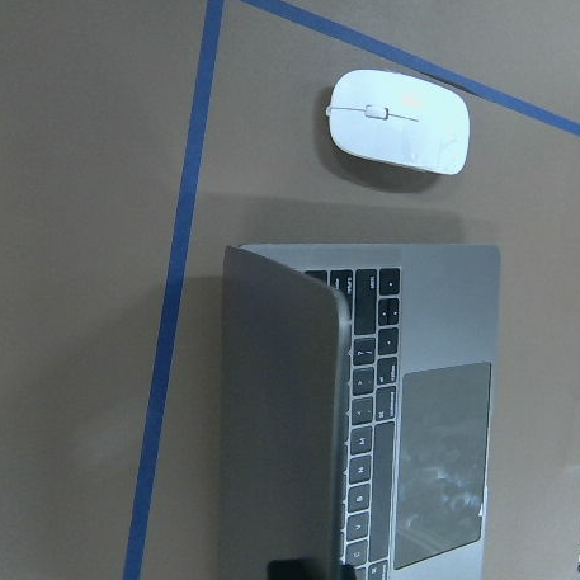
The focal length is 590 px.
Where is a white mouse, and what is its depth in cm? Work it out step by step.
Location: (390, 117)
Edges: (389, 163), (409, 76)
Span in pixels = √((409 - 389)² + (163 - 76)²) = 89 px
Real span ≈ 5.8 cm
Depth = focal length × real span / span in pixels = 590 × 5.8 / 89 = 38.4 cm
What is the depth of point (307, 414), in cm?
21.8
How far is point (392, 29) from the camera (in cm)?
40.7
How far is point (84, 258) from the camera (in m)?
0.32
